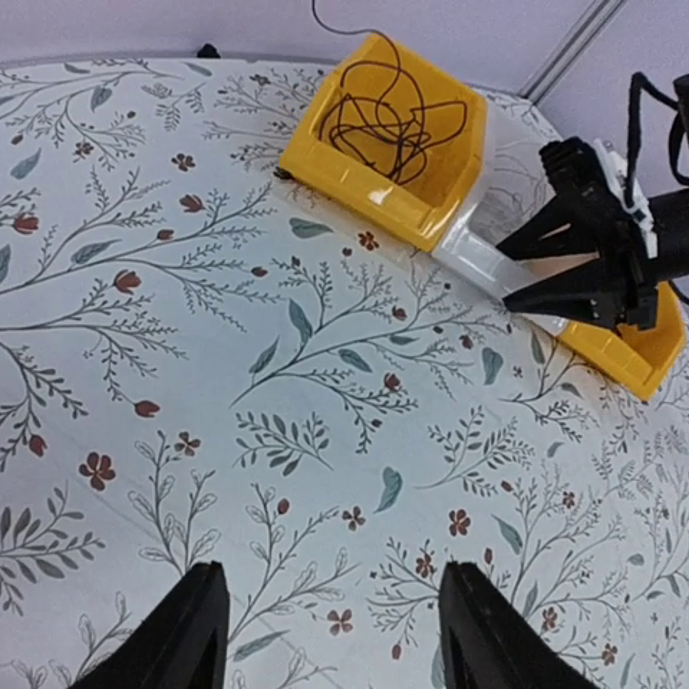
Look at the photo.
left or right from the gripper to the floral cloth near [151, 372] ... left
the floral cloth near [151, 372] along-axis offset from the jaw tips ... 142 millimeters
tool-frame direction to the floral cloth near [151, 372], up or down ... down
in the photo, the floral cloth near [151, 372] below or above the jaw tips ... above
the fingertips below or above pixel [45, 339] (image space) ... below
